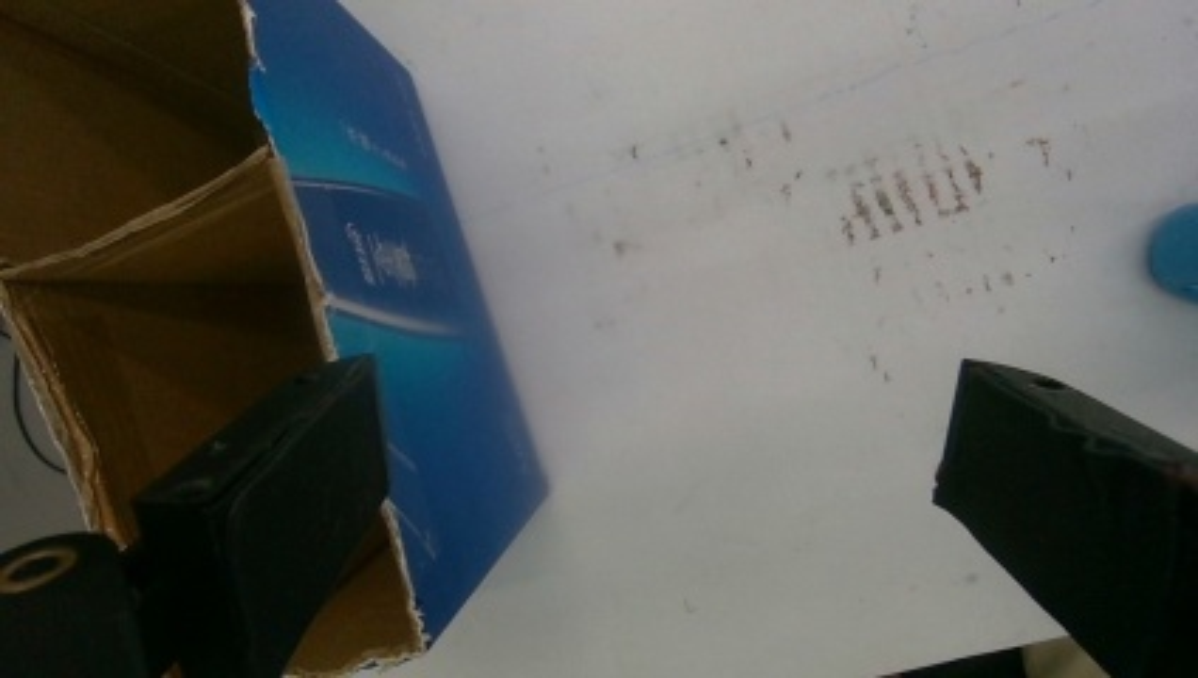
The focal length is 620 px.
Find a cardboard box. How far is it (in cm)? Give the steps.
Location: (235, 247)
Edge pixels: (35, 387), (465, 245)
Span in the image = sqrt((465 - 35)**2 + (387 - 245)**2) = 453 px
Actual span ~ 18.0 cm
Depth = focal length * actual span / span in the image = 620 * 18.0 / 453 = 24.6 cm
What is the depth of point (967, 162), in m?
0.306
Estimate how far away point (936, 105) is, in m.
0.307
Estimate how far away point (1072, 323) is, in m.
0.304
